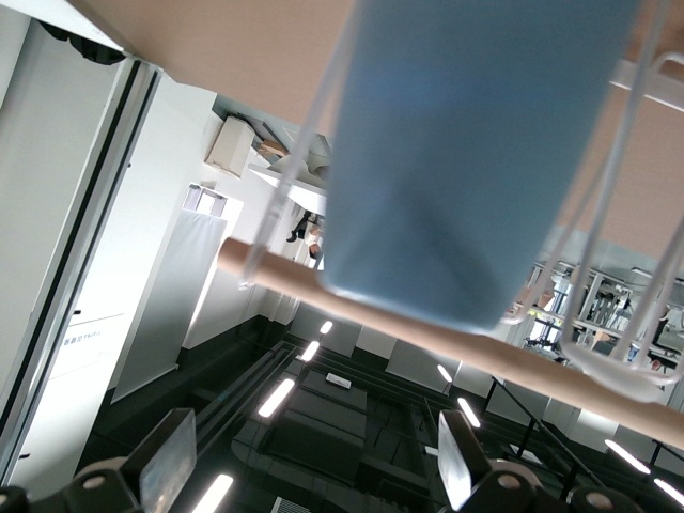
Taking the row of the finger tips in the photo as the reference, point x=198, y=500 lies below it.
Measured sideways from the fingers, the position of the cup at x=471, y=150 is 1.7 inches to the right.
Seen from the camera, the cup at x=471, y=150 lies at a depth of 4.2 inches.
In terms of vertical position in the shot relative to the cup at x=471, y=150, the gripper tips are further down.
